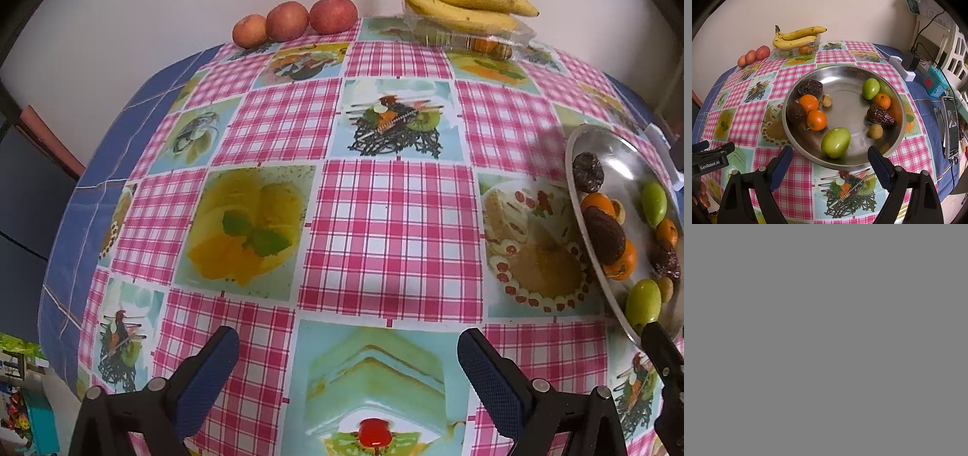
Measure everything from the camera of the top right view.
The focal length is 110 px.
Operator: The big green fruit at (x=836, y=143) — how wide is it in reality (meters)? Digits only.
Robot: 0.038
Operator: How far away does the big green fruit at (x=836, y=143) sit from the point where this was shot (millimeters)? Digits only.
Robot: 144
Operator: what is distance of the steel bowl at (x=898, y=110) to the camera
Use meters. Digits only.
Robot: 0.176
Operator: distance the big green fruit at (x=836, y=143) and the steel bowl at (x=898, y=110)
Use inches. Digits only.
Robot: 5.5
